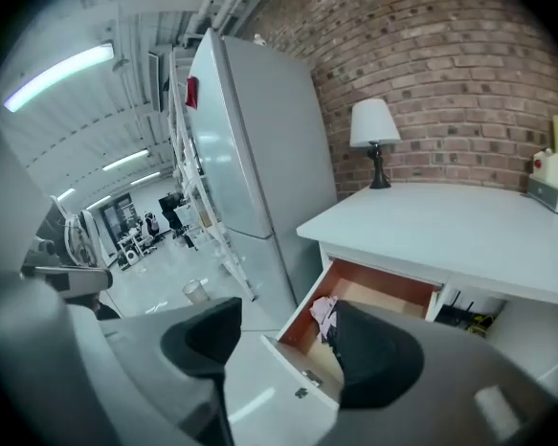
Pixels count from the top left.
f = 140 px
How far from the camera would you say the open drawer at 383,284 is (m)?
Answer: 0.331
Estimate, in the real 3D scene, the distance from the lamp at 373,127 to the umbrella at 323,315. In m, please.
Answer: 0.649
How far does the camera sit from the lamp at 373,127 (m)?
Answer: 0.417
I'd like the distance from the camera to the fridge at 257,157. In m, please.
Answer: 0.459
